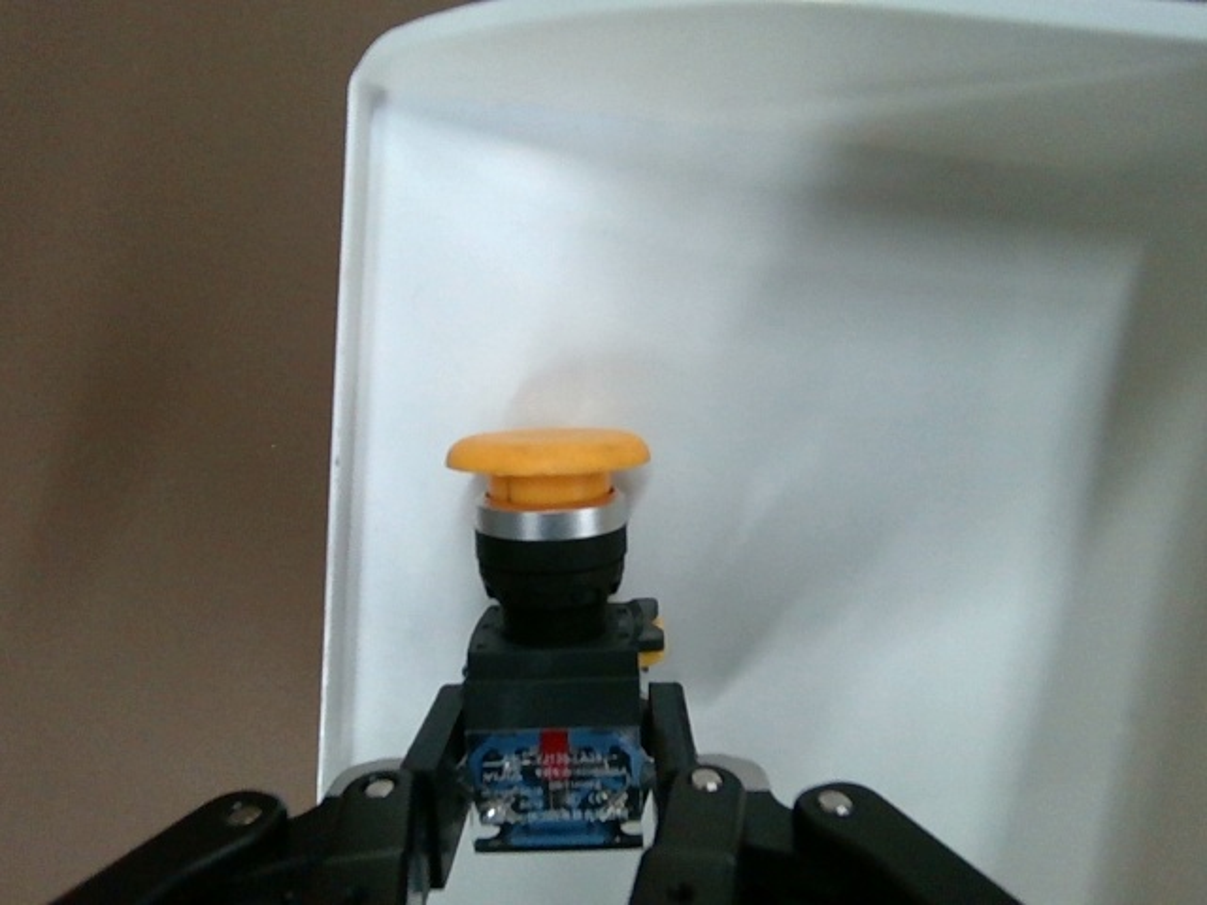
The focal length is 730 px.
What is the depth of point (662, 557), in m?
0.181
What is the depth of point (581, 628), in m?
0.138
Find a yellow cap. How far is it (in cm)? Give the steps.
Pixel: (551, 466)
Endpoints: (474, 473), (644, 463)
Apparent size = √((644 − 474)² + (473 − 463)²) = 170 px
True size ≈ 3.3 cm
Depth = focal length × true size / apparent size = 730 × 3.3 / 170 = 14.2 cm
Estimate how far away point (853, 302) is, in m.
0.170
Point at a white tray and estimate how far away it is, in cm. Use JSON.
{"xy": [870, 255], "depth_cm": 16.8}
